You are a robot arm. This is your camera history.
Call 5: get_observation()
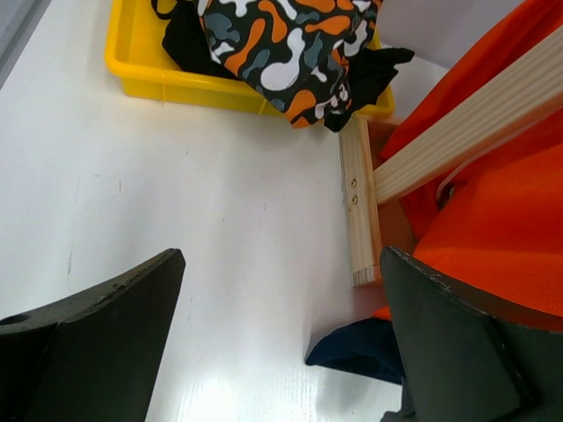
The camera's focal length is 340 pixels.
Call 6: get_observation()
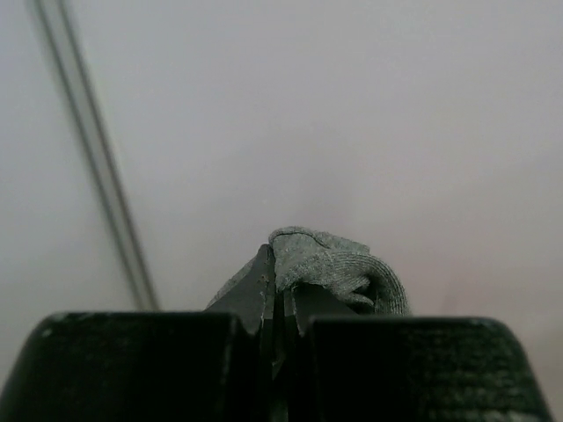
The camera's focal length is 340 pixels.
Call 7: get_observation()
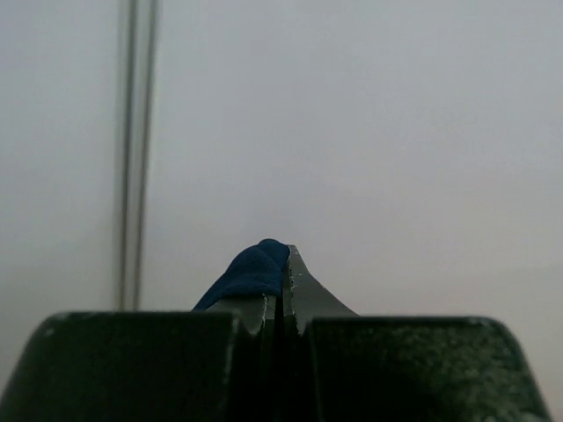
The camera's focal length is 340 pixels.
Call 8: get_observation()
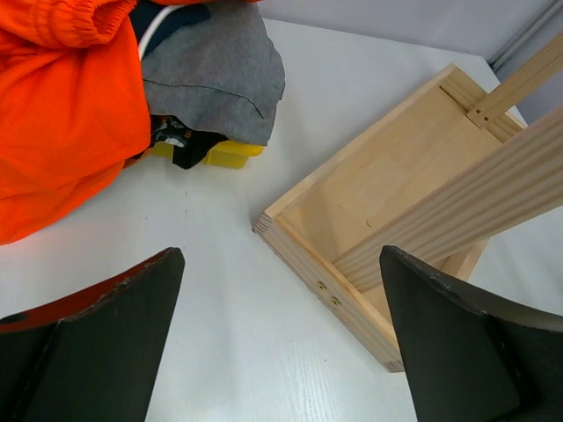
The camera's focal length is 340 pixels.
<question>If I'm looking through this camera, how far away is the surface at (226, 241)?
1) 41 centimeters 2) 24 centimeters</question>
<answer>1</answer>
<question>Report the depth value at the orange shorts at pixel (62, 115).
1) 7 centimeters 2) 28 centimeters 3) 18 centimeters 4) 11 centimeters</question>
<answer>2</answer>
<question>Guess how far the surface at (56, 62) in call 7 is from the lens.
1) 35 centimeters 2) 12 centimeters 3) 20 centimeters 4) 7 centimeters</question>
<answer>1</answer>
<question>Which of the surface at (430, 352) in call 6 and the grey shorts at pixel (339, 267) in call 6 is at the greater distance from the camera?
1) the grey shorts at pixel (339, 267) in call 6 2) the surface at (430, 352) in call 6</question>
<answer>1</answer>
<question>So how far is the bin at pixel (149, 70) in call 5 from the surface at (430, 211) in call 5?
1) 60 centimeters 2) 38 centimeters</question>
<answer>2</answer>
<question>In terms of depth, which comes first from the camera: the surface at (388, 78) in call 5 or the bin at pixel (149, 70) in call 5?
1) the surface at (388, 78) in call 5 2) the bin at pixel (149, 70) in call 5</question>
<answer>2</answer>
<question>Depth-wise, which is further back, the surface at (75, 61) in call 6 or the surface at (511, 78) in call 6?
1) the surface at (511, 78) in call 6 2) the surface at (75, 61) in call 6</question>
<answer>2</answer>
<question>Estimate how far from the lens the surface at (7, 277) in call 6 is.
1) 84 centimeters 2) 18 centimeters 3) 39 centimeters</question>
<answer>3</answer>
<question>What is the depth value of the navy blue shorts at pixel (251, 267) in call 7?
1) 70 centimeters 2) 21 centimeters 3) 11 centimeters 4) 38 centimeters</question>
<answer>3</answer>
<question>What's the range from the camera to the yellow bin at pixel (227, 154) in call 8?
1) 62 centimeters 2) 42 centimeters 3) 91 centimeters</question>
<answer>2</answer>
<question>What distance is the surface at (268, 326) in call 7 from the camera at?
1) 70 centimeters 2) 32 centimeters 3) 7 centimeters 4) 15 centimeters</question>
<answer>3</answer>
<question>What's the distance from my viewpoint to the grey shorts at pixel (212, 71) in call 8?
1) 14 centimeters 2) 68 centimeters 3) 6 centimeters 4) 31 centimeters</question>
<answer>4</answer>
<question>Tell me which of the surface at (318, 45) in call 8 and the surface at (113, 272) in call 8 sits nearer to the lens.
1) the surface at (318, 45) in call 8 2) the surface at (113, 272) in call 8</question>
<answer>2</answer>
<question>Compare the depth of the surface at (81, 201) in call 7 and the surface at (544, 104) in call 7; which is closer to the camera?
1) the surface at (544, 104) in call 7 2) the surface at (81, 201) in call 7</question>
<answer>1</answer>
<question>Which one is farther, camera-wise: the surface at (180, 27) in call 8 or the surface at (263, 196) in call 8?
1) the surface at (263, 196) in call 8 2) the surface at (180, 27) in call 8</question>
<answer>1</answer>
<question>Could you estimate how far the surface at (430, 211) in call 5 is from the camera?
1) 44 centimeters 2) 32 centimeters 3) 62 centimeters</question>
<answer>1</answer>
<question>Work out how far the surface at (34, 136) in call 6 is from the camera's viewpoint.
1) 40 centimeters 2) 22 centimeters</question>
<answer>1</answer>
